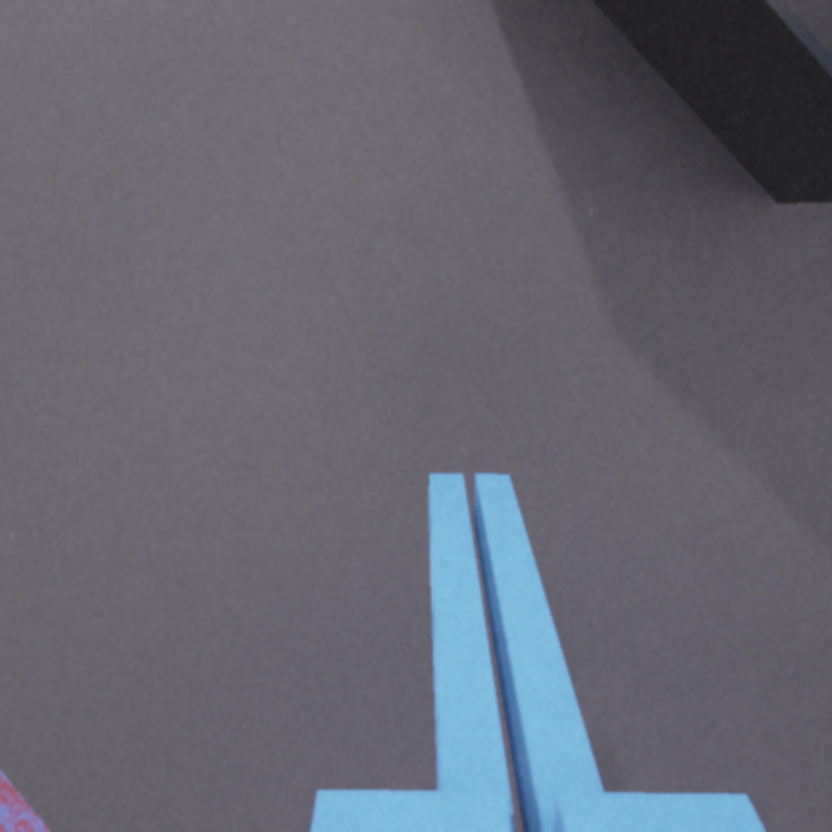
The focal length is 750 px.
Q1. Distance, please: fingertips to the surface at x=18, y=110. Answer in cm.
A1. 13.5 centimetres

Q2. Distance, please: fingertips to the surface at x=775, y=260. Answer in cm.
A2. 9.4 centimetres

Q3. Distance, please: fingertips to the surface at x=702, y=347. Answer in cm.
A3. 7.5 centimetres

